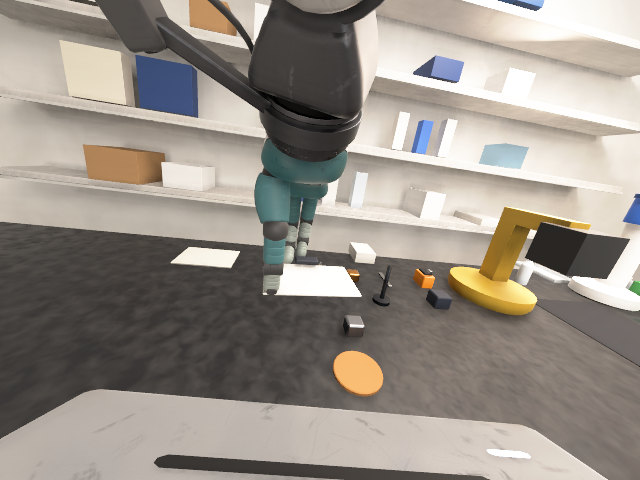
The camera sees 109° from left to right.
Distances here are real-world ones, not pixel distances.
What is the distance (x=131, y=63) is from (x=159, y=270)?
54.10 inches

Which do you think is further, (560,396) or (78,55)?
(78,55)

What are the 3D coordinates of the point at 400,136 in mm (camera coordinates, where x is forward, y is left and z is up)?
(1494, -522, 671)

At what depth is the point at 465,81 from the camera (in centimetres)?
160.5

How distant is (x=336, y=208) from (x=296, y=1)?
1423mm

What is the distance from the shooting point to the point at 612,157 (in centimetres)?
190.8

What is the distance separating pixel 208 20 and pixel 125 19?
5.064 ft

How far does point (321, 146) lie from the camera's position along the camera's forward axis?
0.445 ft

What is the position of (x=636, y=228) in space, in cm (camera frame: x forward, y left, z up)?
(111.0, -152.5, 5.5)

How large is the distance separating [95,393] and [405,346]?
2.445ft

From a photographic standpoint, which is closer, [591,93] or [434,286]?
[434,286]

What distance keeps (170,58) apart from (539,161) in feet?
9.018

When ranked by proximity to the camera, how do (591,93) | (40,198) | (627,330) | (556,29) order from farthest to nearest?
(591,93), (40,198), (556,29), (627,330)

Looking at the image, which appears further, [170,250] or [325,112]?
[170,250]

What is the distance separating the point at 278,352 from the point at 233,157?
142.4 cm

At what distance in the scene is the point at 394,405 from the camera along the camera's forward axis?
505 mm

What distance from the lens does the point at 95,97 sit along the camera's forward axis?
125.8cm

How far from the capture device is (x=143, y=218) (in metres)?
1.682

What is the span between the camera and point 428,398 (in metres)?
0.532

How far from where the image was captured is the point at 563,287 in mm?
1320

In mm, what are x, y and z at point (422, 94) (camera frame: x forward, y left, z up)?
(1477, -657, 932)

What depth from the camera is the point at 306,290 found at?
0.230 m

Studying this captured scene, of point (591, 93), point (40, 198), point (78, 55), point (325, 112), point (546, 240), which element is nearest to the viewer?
point (325, 112)
